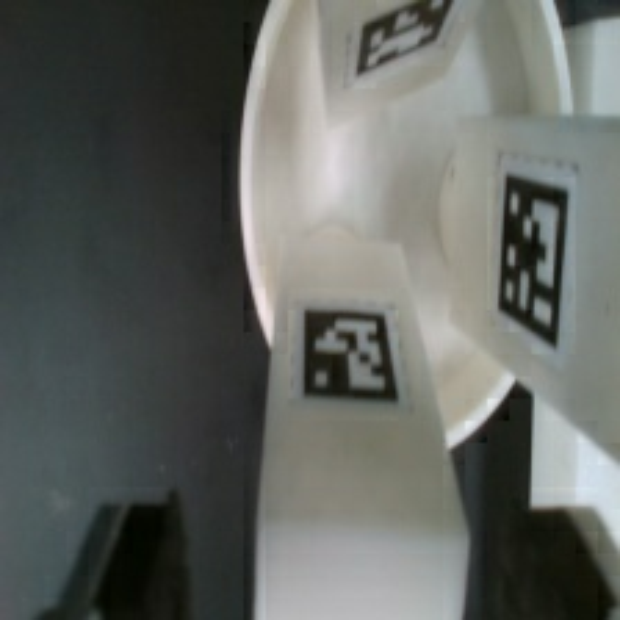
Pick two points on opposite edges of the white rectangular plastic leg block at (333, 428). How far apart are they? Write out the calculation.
Physical size ≈ 3.5 cm
Edge pixels: (270, 426), (441, 432)
Size in the image = √((441 − 270)² + (432 − 426)²) = 171 px
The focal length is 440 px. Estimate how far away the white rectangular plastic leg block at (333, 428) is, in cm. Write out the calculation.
Depth = focal length × physical size / size in the image = 440 × 3.5 / 171 = 9.0 cm
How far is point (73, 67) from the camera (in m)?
0.158
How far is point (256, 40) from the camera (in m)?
0.158
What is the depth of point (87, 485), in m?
0.182
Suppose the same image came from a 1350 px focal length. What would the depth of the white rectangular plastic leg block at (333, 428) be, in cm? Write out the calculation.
Depth = focal length × physical size / size in the image = 1350 × 3.5 / 171 = 27.6 cm
